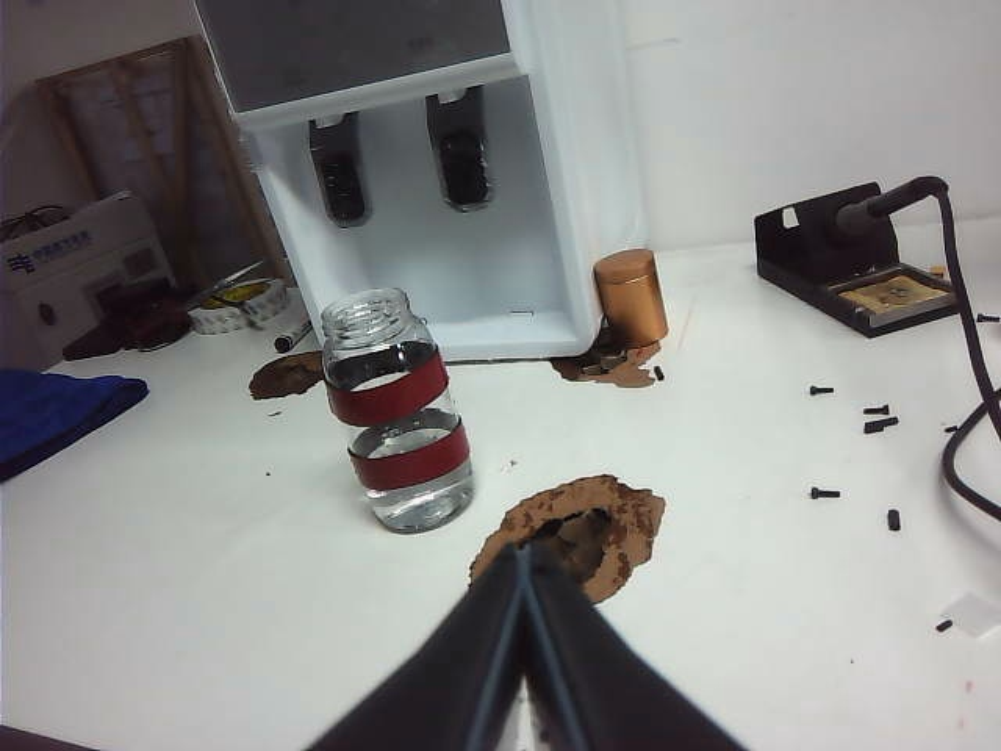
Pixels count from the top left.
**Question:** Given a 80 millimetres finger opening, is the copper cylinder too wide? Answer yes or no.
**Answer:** No

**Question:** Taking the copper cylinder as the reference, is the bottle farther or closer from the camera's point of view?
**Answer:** closer

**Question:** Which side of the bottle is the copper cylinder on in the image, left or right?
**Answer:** right

